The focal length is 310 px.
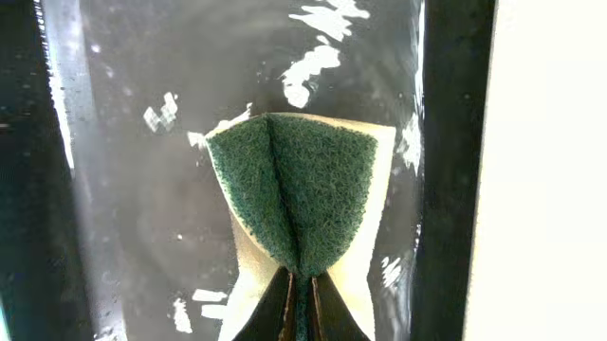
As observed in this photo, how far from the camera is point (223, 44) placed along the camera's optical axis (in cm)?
14.0

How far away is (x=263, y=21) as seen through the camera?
0.139 m

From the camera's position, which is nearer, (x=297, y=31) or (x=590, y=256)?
(x=297, y=31)

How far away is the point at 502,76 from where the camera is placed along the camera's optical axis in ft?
0.490

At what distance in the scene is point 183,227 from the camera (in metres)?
0.157

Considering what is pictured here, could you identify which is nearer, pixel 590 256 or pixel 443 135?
pixel 443 135

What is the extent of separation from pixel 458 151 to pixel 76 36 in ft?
0.572

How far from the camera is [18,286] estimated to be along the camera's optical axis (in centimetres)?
12.9

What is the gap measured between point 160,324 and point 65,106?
0.402 feet

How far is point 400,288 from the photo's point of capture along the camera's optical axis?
0.167 metres

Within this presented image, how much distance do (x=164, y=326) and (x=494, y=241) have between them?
0.188 metres

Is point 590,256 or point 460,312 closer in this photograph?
point 460,312

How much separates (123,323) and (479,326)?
20.2cm

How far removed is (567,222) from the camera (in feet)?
0.545

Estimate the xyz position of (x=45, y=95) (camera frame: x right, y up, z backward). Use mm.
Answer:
(-116, 34, -138)

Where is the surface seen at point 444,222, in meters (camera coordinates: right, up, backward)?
(0.065, -0.024, -0.138)

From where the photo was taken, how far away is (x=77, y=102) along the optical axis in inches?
5.61
